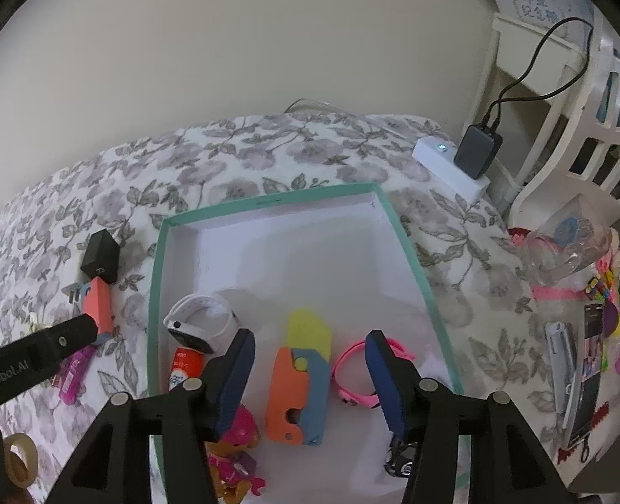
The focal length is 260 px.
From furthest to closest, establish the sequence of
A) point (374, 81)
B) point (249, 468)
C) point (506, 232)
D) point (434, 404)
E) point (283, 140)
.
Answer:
point (374, 81) > point (283, 140) > point (506, 232) > point (249, 468) > point (434, 404)

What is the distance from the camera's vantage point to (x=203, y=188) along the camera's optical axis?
0.965 feet

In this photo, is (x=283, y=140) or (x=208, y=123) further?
(x=208, y=123)

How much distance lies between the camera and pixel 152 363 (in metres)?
0.16

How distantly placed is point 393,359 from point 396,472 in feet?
0.40

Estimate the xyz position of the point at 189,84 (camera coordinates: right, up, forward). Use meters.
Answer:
(-0.210, 0.301, 0.352)

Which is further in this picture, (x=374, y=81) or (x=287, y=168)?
(x=374, y=81)

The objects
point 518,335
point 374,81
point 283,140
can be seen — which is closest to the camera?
point 518,335

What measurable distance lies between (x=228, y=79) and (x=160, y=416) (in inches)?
18.60

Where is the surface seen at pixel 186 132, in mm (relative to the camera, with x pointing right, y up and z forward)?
(-214, 212, 381)

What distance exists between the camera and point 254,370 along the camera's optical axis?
17.9 centimetres

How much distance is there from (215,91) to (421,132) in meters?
0.36

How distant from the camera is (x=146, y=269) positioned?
232mm

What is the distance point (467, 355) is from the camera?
0.18 metres

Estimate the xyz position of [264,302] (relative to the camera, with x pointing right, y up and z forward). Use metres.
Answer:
(-0.038, -0.042, 0.212)

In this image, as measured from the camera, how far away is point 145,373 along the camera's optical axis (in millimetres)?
174

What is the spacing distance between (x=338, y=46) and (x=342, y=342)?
43.3cm

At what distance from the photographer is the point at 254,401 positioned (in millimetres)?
166

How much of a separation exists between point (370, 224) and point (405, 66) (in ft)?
1.10

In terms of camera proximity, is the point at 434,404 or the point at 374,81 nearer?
the point at 434,404

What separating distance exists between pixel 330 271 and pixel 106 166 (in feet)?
1.48

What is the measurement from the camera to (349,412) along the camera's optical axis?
16.1 cm

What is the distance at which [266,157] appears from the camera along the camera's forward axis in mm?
326
